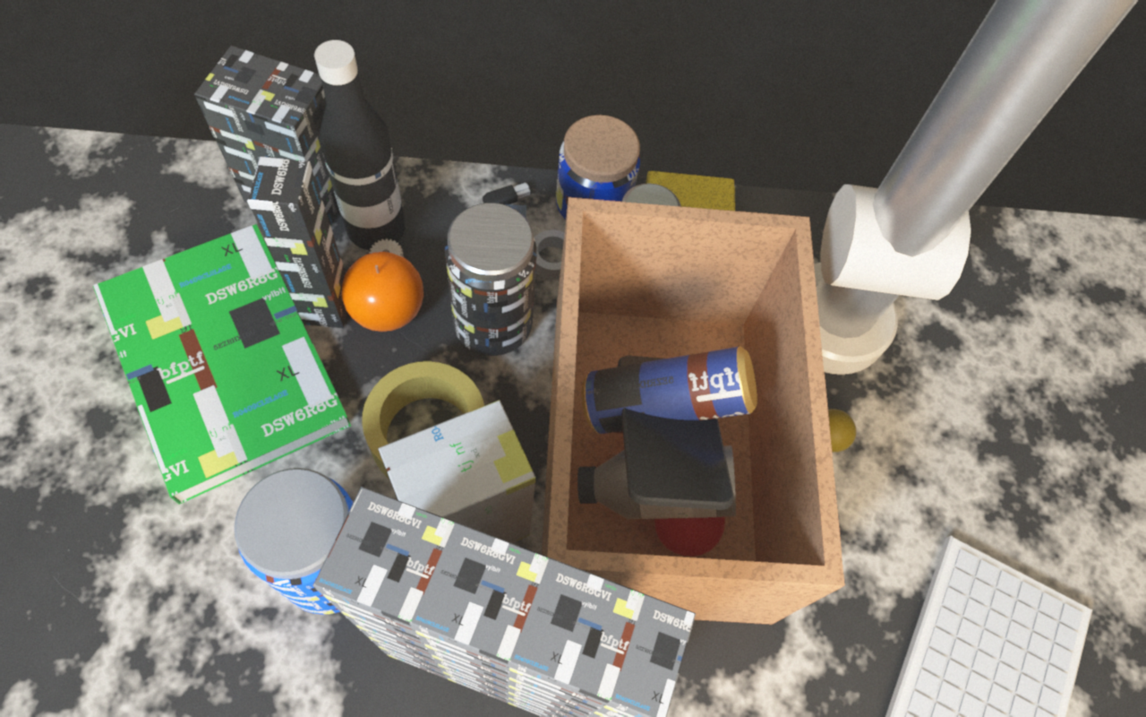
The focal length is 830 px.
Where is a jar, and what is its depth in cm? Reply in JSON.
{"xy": [491, 278], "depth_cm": 67.4}
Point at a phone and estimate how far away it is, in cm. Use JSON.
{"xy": [674, 459], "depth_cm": 62.5}
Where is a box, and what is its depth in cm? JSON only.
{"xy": [466, 473], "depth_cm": 57.8}
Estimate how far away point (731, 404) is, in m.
0.64
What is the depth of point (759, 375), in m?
0.76
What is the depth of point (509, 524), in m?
0.66
